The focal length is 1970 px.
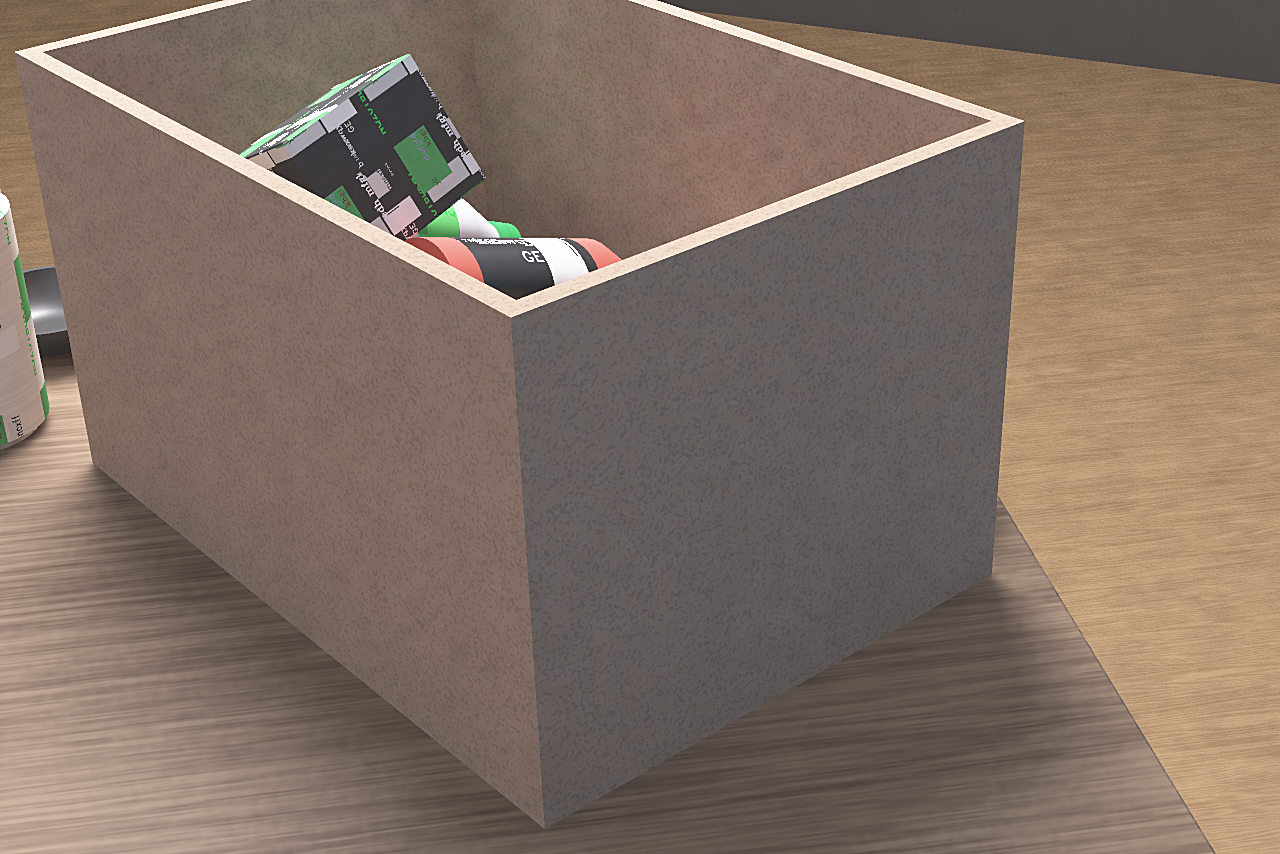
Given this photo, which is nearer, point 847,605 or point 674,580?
point 674,580

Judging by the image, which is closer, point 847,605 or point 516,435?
point 516,435

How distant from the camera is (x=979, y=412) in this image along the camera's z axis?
850mm

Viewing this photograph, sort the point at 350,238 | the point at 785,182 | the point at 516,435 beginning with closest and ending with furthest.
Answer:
1. the point at 516,435
2. the point at 350,238
3. the point at 785,182

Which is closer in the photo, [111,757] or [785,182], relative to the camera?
[111,757]

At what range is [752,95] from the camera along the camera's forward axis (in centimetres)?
90.4

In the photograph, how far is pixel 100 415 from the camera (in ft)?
3.225

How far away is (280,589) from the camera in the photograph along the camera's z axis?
88.1 cm

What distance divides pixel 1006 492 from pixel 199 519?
1.695 metres

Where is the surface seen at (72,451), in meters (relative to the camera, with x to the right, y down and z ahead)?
(-0.296, 0.013, 1.027)

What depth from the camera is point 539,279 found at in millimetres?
834

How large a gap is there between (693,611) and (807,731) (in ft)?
0.262

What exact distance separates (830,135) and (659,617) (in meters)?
0.245

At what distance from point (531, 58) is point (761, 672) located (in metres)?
0.380

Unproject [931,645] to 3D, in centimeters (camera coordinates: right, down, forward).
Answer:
(12.7, 9.5, 85.7)

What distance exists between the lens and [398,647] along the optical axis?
806 millimetres

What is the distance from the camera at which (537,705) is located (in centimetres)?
73.1

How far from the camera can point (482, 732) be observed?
0.773 metres

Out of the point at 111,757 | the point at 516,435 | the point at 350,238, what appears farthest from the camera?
the point at 111,757

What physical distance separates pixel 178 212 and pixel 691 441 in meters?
0.252

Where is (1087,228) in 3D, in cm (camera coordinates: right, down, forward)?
(72.4, -32.1, 318.5)

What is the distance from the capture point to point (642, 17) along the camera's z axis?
0.947 meters

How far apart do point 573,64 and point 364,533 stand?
0.318 meters
